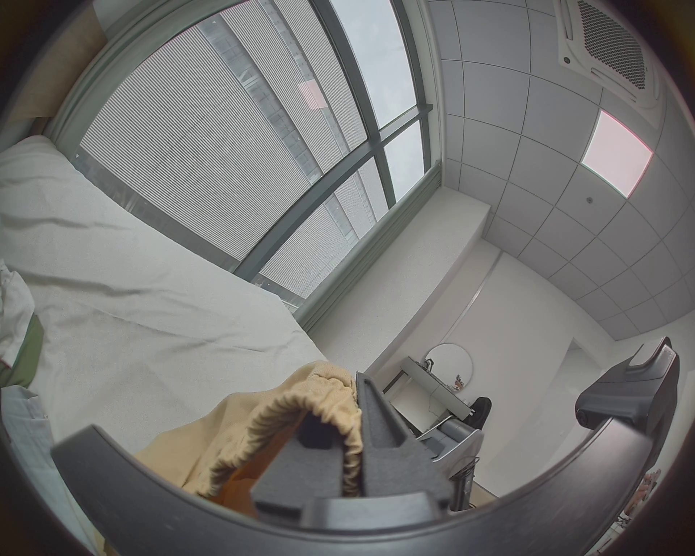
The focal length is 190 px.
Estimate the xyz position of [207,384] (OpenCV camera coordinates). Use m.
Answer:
(-0.364, 0.276, 0.375)

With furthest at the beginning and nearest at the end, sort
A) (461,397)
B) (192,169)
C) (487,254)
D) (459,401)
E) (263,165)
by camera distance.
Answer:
(487,254)
(461,397)
(459,401)
(263,165)
(192,169)

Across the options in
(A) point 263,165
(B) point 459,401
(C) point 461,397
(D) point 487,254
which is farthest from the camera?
(D) point 487,254

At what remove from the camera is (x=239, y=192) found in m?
1.052

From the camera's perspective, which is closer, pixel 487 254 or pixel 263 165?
pixel 263 165

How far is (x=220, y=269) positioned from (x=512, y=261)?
358.4cm

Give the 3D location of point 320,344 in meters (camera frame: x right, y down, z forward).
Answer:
(-0.308, 0.755, 2.064)

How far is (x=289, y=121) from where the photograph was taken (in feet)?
3.210

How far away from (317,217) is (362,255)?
2.255 ft

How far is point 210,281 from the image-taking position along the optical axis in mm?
834

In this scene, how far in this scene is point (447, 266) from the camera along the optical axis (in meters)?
1.978

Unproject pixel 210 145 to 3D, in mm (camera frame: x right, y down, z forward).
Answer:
(-765, -739, 760)

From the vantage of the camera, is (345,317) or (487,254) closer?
(345,317)

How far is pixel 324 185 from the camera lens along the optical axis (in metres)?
1.393

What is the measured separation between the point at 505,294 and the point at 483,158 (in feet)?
6.065

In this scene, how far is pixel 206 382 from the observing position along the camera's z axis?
0.378 metres

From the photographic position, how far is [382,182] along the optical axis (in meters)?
1.841

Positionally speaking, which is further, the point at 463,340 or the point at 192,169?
the point at 463,340

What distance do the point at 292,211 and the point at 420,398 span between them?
259.6 centimetres

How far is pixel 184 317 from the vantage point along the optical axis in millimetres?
485

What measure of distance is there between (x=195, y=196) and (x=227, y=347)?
35.96 inches

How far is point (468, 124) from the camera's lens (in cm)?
139.5

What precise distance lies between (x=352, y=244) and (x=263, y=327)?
138.3 cm
